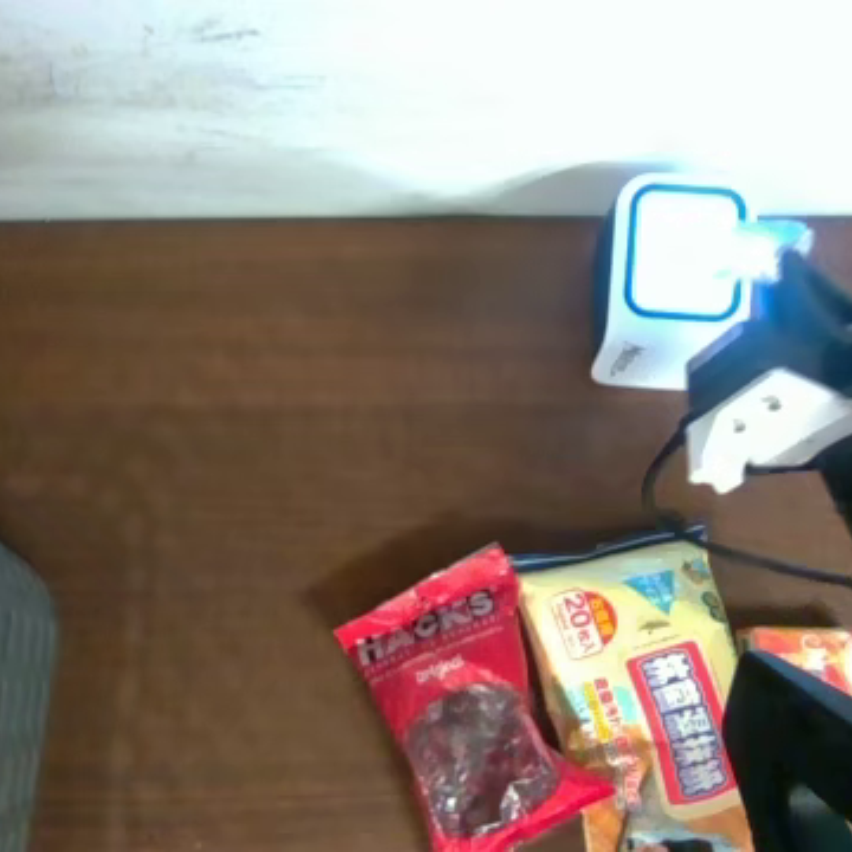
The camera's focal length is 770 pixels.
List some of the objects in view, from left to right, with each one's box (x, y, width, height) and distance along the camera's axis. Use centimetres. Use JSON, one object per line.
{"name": "red snack bag", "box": [336, 547, 277, 305], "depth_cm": 45.7}
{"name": "yellow snack package", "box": [516, 535, 237, 317], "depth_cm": 45.7}

